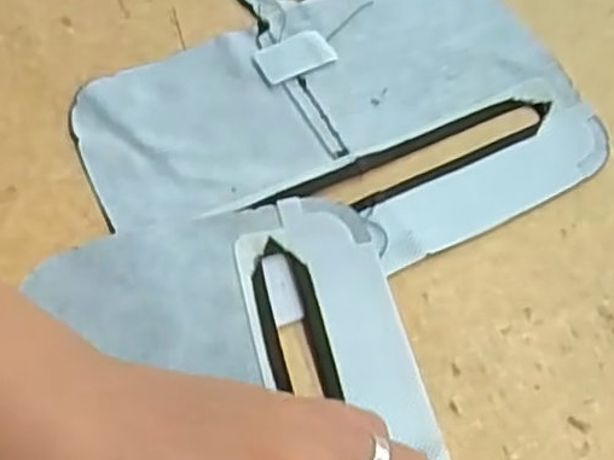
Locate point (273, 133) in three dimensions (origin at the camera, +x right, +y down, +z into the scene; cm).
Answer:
(-1.3, -3.9, 32.4)

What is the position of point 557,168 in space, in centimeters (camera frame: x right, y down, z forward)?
(10.0, -2.5, 32.2)

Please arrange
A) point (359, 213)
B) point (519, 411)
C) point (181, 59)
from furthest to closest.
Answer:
point (181, 59) > point (359, 213) > point (519, 411)

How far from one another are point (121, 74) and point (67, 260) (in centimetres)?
8.7

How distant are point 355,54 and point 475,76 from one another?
5.1cm

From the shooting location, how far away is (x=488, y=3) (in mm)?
360

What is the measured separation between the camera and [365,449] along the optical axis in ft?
0.703

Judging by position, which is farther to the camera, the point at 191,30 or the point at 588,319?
the point at 191,30

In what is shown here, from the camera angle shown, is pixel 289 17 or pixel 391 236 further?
pixel 289 17

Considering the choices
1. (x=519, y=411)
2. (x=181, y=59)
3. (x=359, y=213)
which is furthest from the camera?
(x=181, y=59)

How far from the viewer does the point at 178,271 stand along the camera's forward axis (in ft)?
0.943

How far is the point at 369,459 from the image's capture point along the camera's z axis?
0.699ft

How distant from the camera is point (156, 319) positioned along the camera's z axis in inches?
11.04

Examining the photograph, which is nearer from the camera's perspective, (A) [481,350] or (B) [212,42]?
(A) [481,350]

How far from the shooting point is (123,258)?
289 millimetres

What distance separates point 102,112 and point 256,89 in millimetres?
64

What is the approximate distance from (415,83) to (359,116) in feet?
0.096

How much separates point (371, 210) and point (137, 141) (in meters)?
0.097

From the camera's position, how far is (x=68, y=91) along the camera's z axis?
1.080 feet

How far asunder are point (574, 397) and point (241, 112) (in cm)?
16.6

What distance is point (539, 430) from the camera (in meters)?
0.274

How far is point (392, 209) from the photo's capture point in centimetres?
30.8

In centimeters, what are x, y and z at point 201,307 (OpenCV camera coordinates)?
(-3.7, 2.7, 28.3)
